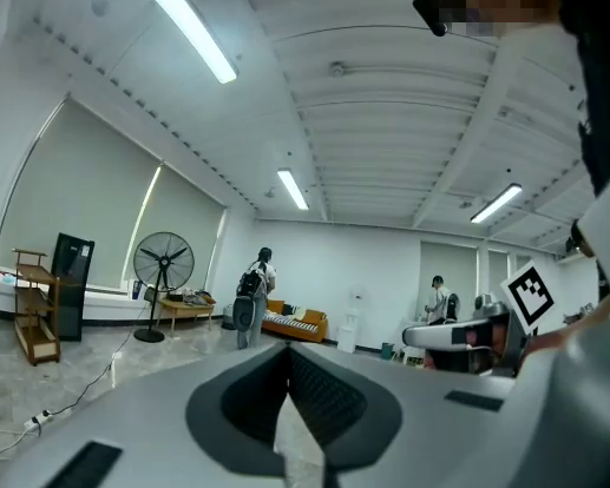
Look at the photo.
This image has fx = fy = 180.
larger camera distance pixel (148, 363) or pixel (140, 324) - pixel (140, 324)
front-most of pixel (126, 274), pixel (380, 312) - pixel (126, 274)
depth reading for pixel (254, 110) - 1.7 metres
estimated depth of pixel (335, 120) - 1.8 metres
